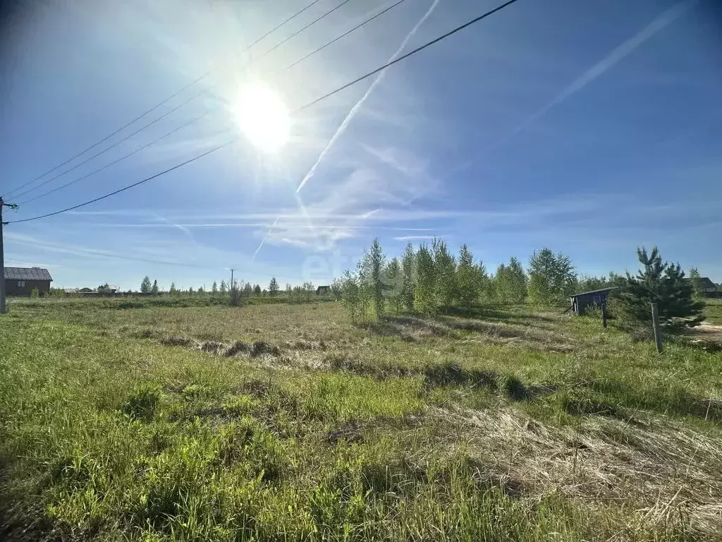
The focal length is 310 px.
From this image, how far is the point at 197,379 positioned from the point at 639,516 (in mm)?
7504

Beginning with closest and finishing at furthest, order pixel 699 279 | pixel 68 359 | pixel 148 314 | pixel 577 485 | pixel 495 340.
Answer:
pixel 577 485, pixel 68 359, pixel 495 340, pixel 148 314, pixel 699 279

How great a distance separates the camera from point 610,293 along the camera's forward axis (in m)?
20.1

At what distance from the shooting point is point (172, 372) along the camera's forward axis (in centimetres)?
749

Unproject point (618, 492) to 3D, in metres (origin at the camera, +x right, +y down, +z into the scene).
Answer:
(2.55, 2.19, 3.04)

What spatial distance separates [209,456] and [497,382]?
6109 mm

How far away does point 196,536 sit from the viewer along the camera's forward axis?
98.3 inches

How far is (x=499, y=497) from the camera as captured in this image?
290 centimetres

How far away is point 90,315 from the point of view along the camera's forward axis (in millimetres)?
27453

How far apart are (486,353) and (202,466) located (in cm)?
1132

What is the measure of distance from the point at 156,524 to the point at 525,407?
18.8 ft

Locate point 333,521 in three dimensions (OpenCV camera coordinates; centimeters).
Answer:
(-24, 217, 266)

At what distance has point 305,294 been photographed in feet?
229

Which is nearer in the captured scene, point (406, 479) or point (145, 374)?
point (406, 479)

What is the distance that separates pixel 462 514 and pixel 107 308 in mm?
50369

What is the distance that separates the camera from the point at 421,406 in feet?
18.8

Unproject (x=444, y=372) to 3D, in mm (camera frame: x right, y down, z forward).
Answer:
(2272, 2770, 8344)

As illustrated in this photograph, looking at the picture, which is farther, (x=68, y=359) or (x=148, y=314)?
(x=148, y=314)

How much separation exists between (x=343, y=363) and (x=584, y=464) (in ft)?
23.3

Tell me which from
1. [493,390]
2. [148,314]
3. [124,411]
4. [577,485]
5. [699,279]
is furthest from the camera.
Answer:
[699,279]

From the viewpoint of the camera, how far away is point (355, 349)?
12.9 meters

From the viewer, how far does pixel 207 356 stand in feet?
35.7

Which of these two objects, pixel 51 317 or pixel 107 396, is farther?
pixel 51 317
